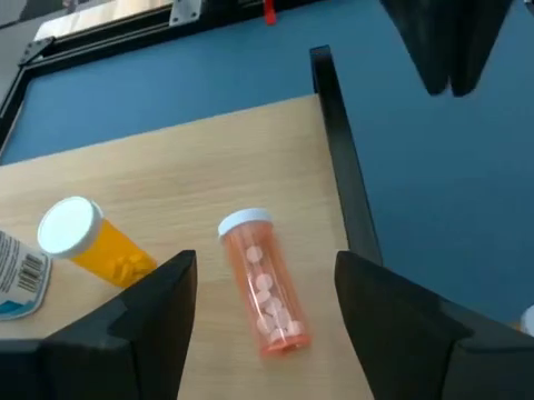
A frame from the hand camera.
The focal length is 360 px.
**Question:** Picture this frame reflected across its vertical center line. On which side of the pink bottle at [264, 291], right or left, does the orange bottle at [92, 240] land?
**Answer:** right

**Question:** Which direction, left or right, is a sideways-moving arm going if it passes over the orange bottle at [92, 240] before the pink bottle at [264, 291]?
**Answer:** right

